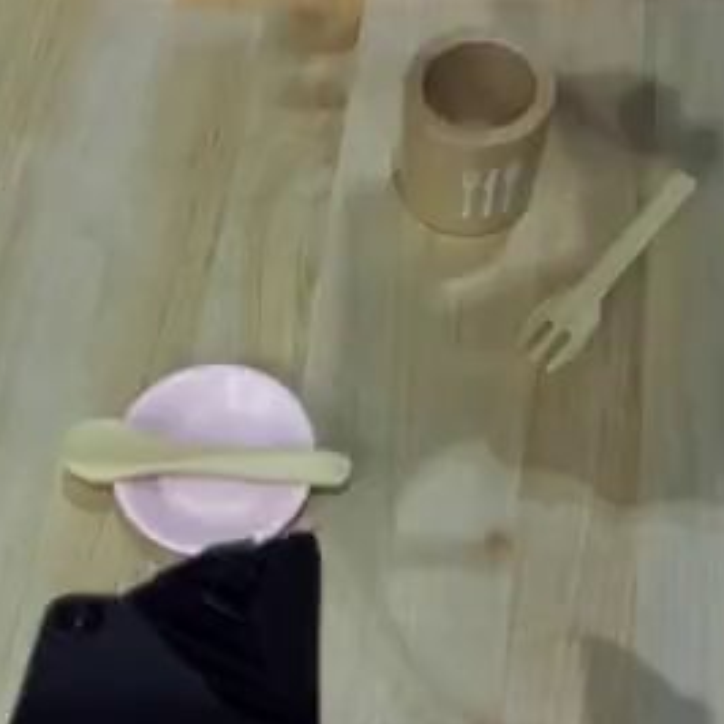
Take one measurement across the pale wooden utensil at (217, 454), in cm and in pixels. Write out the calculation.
Actual span ≈ 10.9 cm
Edges: (61, 452), (346, 456)
Span in the image = √((346 − 61)² + (456 − 452)²) = 285 px
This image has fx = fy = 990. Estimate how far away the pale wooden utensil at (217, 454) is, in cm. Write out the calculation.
Distance = focal length × actual span ÷ span in the image = 990 × 10.9 ÷ 285 = 37.9 cm
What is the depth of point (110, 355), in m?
0.413
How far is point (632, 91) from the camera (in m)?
0.450
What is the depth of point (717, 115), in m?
0.443
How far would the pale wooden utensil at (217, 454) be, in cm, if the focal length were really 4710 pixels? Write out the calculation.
Distance = focal length × actual span ÷ span in the image = 4710 × 10.9 ÷ 285 = 180.1 cm
